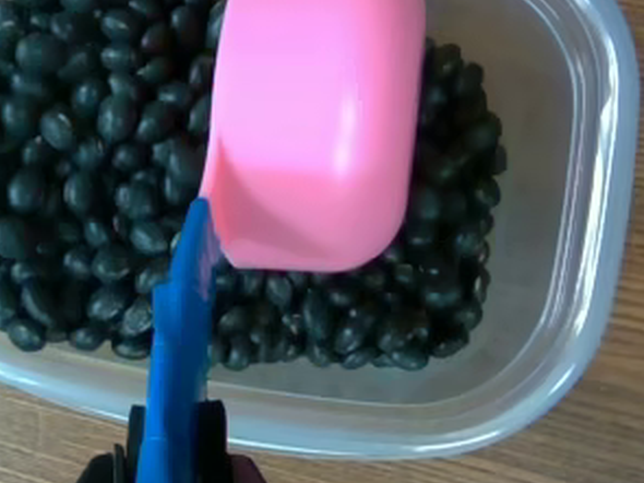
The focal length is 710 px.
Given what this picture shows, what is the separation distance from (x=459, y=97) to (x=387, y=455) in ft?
0.31

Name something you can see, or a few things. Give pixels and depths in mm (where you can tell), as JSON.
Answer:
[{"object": "clear plastic tub", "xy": [586, 79]}, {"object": "pink scoop", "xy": [315, 97], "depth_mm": 124}, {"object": "beans", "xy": [55, 123], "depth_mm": 155}]

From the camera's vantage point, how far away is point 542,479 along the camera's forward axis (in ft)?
0.74

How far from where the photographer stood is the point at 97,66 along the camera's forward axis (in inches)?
6.27

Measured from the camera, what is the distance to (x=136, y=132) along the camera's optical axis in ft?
0.53

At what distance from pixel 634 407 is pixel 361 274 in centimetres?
9.5

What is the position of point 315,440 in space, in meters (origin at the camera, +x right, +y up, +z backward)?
(-0.002, -0.042, -0.155)

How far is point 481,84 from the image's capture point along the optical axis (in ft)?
0.64

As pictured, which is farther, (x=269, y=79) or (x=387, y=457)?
(x=387, y=457)

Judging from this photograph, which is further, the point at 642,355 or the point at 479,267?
the point at 642,355

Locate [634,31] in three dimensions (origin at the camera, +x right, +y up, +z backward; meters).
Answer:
(0.089, 0.062, -0.229)

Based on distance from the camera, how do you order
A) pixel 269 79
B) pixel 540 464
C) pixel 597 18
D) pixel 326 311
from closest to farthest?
pixel 269 79 < pixel 597 18 < pixel 326 311 < pixel 540 464

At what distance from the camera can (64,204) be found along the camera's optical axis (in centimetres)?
15.9

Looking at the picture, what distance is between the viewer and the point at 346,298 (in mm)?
184

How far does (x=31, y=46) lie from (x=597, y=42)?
119 mm

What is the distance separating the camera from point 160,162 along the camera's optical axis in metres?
0.16

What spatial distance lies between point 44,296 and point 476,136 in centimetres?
11.6

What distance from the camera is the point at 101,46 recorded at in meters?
0.16
